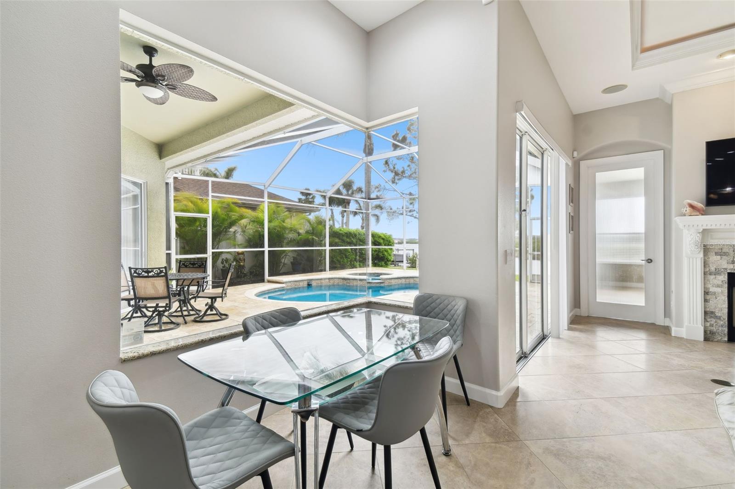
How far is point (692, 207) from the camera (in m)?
3.902
